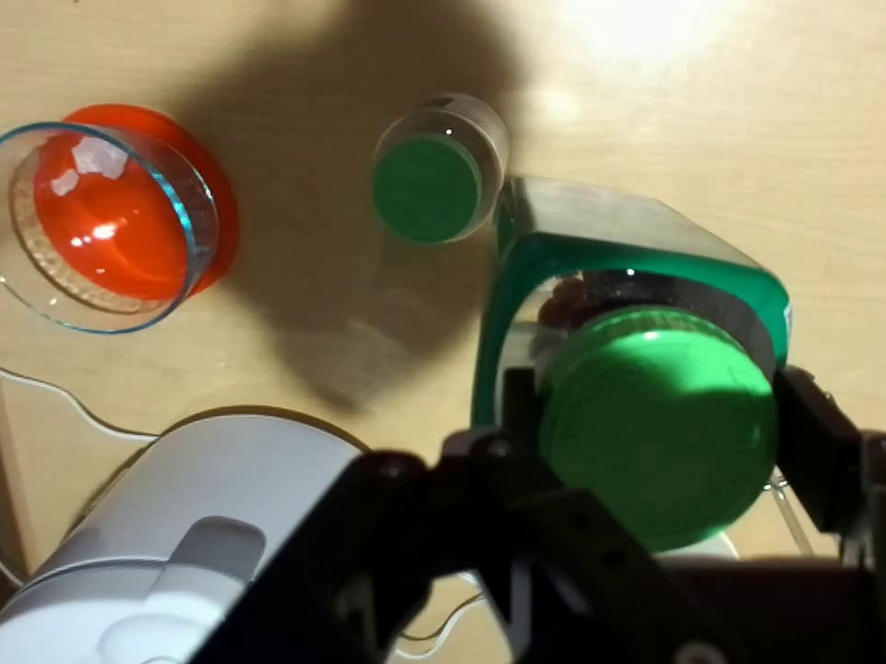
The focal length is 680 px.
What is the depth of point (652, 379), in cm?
14.6
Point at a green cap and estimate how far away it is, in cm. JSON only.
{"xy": [660, 411], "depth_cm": 14.8}
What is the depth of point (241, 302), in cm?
56.8
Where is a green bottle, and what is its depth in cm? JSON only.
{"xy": [640, 314], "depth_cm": 15.4}
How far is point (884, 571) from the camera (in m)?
0.09
